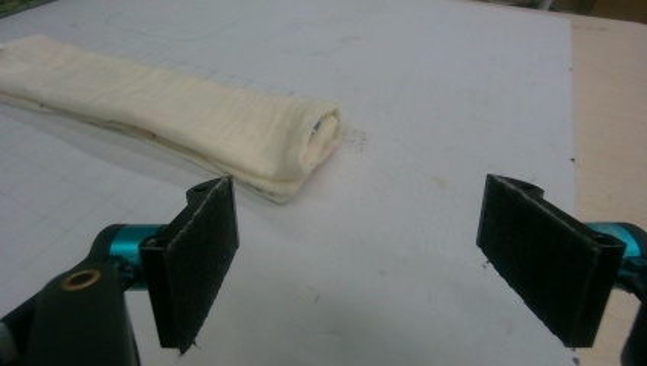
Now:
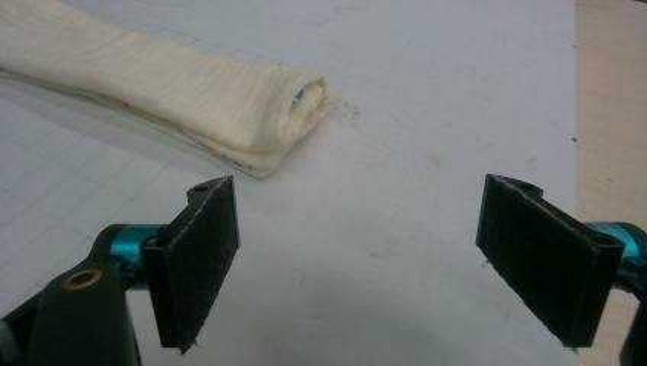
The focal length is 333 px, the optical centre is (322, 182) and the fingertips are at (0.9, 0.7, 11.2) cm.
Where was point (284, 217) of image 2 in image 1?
[302, 239]
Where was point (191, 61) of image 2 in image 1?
[213, 95]
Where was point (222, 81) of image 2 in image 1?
[243, 113]
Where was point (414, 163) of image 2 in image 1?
[419, 186]
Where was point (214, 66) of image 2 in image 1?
[235, 99]
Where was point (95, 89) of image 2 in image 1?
[127, 121]
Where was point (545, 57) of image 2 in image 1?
[543, 80]
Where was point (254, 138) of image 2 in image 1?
[278, 167]
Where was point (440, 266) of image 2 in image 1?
[446, 283]
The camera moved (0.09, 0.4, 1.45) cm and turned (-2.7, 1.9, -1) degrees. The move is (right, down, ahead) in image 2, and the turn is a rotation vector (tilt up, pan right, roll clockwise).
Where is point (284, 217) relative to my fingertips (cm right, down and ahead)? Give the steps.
In image 1: (302, 239)
Lens distortion: small
Corrected for the turn = (302, 239) rotated by (2.7, -1.9, 1) degrees = (290, 223)
Disparity in x = 290 - 284 = 6 px, too small to triangulate
Depth ≈ 15.5 cm
Right of the camera = (x - centre x) * depth / focal length = (284 - 322) * 15.5 / 333 = -1.8 cm
Down from the camera = (y - centre y) * depth / focal length = (217 - 182) * 15.5 / 333 = 1.6 cm
From the fingertips = (right, down, depth) - fingertips = (-1.8, 1.6, 15.5) - (0.9, 0.7, 11.2) = (-2.7, 0.9, 4.3) cm
Between the fingers? no
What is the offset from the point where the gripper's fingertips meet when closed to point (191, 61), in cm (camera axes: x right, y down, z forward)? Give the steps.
In image 1: (213, 95)
Lens distortion: small
Corrected for the turn = (213, 95) rotated by (2.7, -1.9, 1) degrees = (201, 75)
Disparity in y = 75 - 61 = 14 px
Pixels from centre = 75 - 182 = -107 px
Depth = (focal length * move down - pixels from centre * move ahead) / disparity = (333 * 0.4 - (-107) * 1.45) / 14 = (133.2 - (-155.15)) / 14 = 288.35 / 14 = 20.6 cm
Right of the camera = (x - centre x) * depth / focal length = (191 - 322) * 20.6 / 333 = -8.1 cm
Down from the camera = (y - centre y) * depth / focal length = (61 - 182) * 20.6 / 333 = -7.5 cm
From the fingertips = (right, down, depth) - fingertips = (-8.1, -7.5, 20.6) - (0.9, 0.7, 11.2) = (-9.0, -8.2, 9.4) cm
Between the fingers? no
